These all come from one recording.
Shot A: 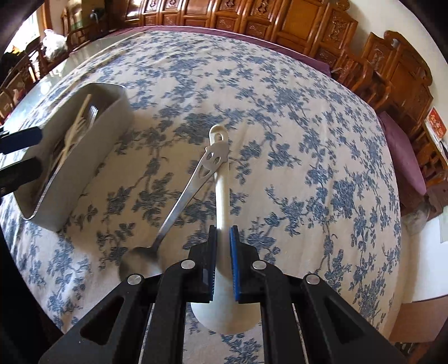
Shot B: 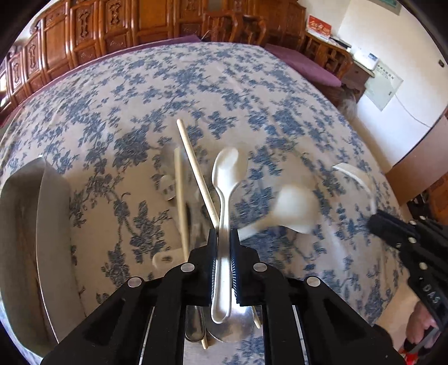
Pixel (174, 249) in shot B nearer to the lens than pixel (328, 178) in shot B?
yes
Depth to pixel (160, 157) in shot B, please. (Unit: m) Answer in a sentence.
Pixel (160, 157) in shot B is at a depth of 0.183 m.
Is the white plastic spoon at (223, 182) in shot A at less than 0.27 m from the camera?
yes
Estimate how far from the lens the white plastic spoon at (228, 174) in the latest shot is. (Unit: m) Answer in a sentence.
In camera coordinates, the white plastic spoon at (228, 174) in the latest shot has a depth of 0.141 m.
